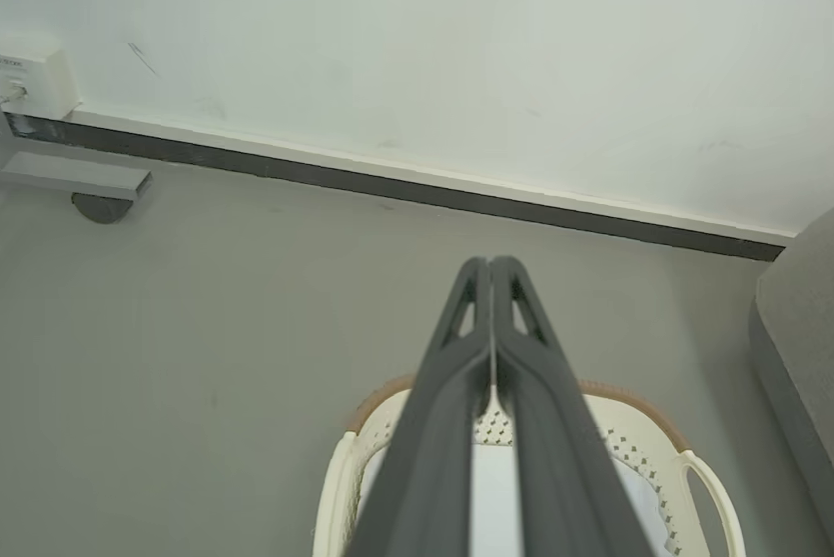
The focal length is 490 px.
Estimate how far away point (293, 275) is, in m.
0.648
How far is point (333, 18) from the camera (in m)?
0.617
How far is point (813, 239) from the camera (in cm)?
57.2
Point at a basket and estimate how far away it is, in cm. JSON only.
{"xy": [680, 493], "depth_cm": 41.5}
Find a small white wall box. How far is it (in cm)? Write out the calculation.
Pixel: (25, 70)
Endpoints: (16, 35), (43, 117)
Apparent span = √((43 - 16)² + (117 - 35)²) = 86 px
Physical span ≈ 10.8 cm
Depth = focal length × physical span / apparent span = 490 × 10.8 / 86 = 61.5 cm
